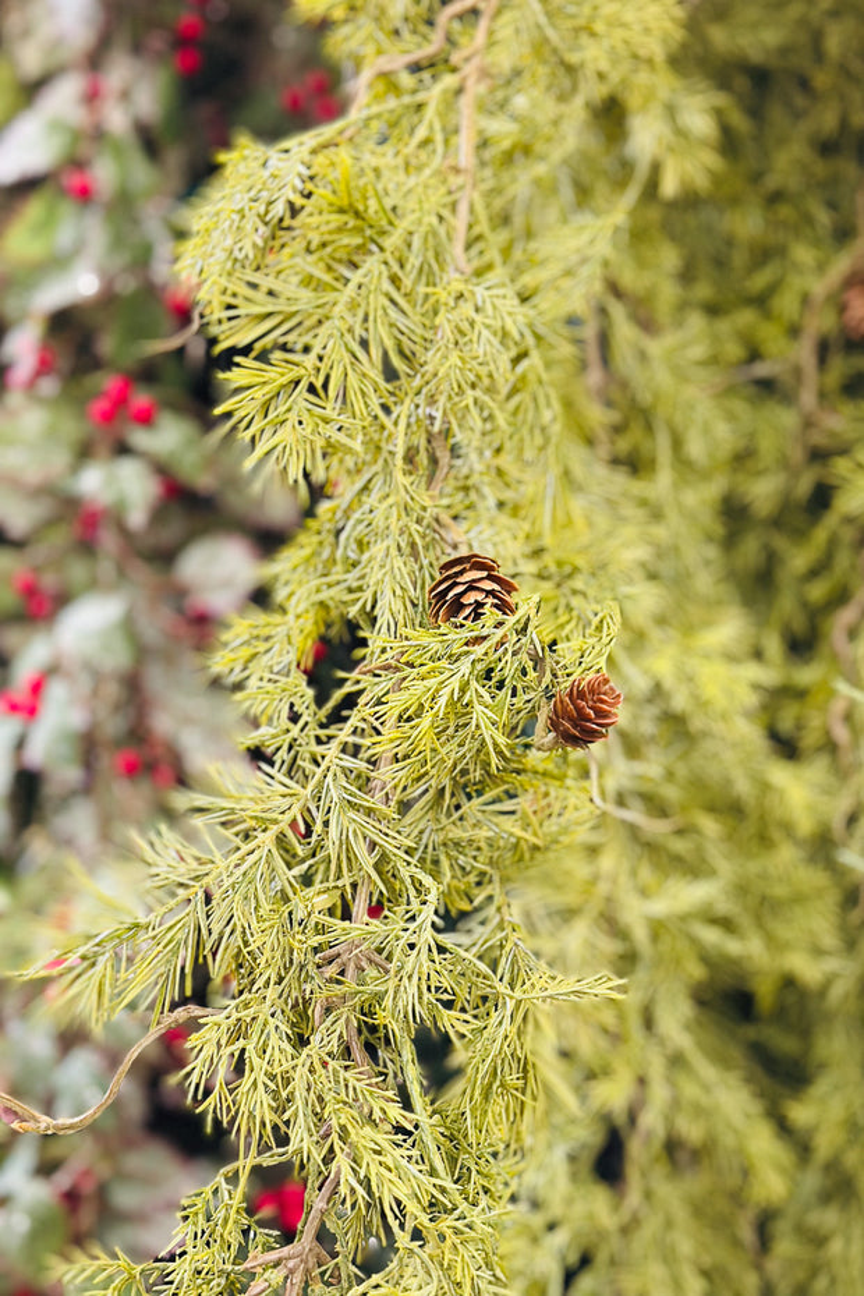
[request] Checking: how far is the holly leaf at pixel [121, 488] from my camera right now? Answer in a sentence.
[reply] The estimated depth of the holly leaf at pixel [121, 488] from the camera is 78.4 cm.
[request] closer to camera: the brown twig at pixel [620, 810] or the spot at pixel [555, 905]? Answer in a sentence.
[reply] Comparing the brown twig at pixel [620, 810] and the spot at pixel [555, 905], the smaller distance from the camera belongs to the brown twig at pixel [620, 810].
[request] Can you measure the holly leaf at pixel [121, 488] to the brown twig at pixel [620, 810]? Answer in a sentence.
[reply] The distance of the holly leaf at pixel [121, 488] from the brown twig at pixel [620, 810] is about 40.9 cm.
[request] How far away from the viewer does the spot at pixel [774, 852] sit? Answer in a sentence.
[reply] The z-distance from the camera to the spot at pixel [774, 852] is 68.9 cm.
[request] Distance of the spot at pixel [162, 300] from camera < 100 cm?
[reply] yes
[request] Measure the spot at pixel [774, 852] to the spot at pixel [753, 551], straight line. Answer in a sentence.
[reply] As the crow flies, the spot at pixel [774, 852] to the spot at pixel [753, 551] is 14.6 cm.
